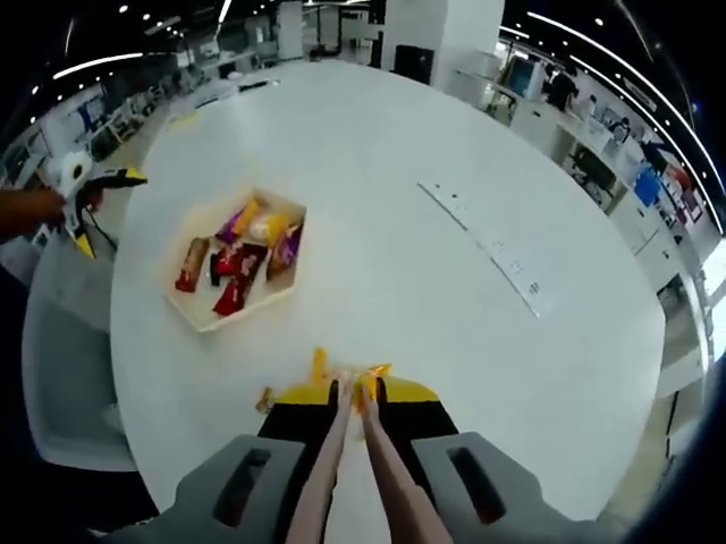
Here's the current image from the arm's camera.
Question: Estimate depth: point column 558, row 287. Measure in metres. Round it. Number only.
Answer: 0.29

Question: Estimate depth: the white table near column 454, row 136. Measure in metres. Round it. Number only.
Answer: 0.52

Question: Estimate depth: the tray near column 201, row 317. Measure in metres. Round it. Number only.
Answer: 0.24

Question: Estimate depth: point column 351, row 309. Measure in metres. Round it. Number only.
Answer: 0.26

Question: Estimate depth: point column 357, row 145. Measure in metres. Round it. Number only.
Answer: 0.45

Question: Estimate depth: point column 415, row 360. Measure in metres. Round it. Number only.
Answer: 0.23

